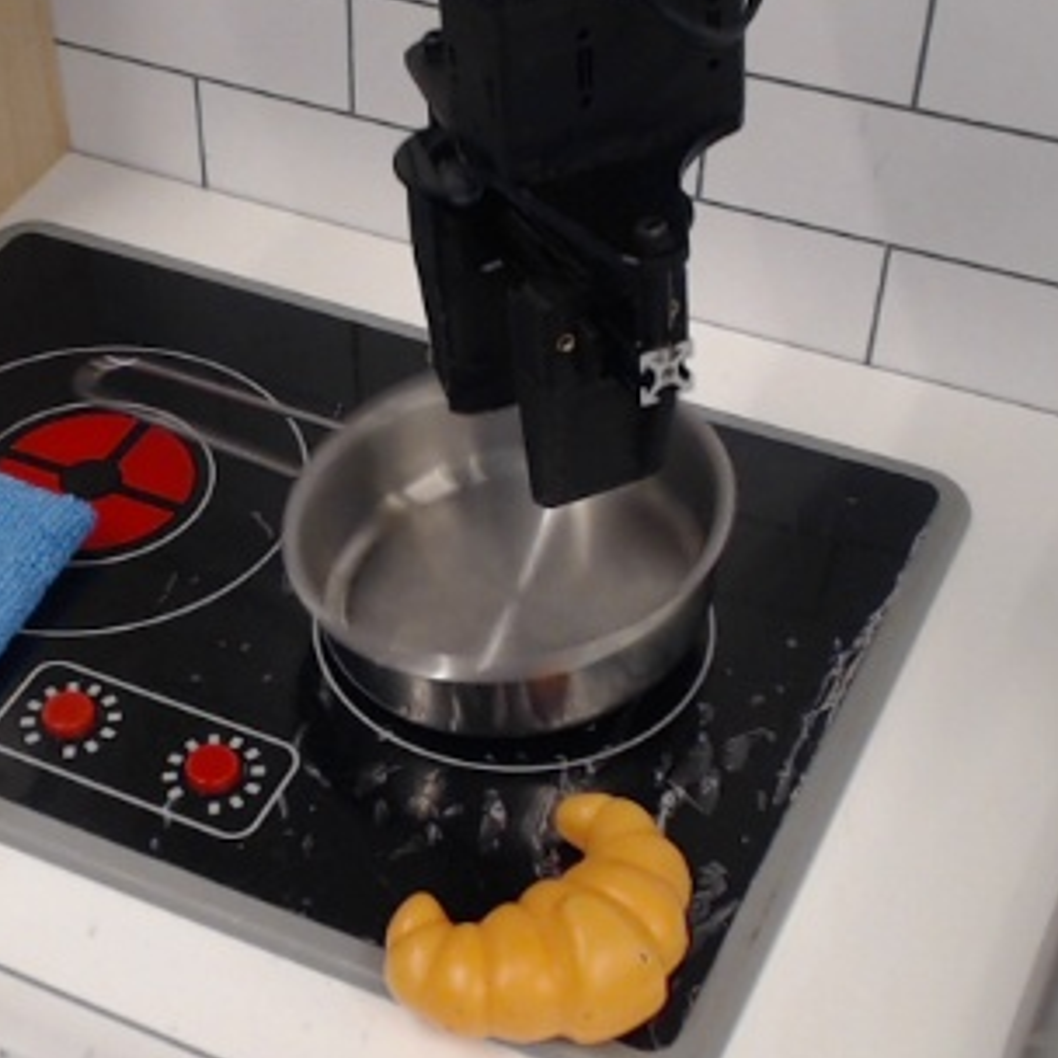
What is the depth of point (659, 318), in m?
0.351
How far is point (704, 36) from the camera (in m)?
0.363
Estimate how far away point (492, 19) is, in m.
0.349
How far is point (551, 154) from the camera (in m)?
0.365
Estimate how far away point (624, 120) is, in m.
0.366
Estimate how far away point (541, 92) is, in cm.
35.8
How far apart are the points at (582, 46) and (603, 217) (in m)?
0.030
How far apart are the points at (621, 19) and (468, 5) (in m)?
0.026
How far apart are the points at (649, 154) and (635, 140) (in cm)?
0.5
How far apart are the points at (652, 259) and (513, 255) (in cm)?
5.8
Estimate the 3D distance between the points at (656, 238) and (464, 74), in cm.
5.2
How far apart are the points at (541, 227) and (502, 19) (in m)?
0.049
